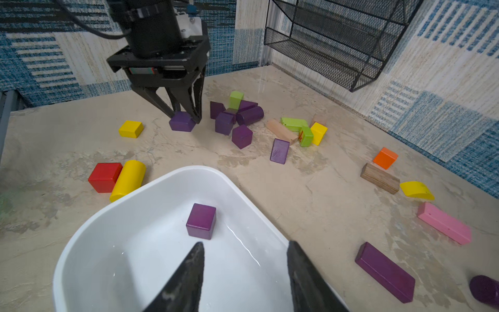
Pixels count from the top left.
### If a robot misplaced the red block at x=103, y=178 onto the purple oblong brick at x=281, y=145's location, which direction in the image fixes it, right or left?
Left

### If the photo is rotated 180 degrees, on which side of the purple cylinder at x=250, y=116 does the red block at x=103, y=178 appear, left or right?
Right

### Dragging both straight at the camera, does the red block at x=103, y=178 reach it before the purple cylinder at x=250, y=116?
Yes

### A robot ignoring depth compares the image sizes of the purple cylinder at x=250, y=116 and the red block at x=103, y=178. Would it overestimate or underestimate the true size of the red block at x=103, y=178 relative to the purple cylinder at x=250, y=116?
Overestimate

